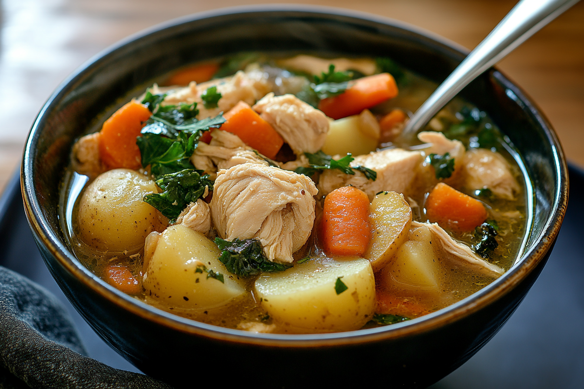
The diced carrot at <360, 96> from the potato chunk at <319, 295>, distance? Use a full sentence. Taking depth into account, the diced carrot at <360, 96> and the potato chunk at <319, 295> are 0.113 metres apart.
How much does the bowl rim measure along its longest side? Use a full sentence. At full length, the bowl rim measures close to 0.162 metres.
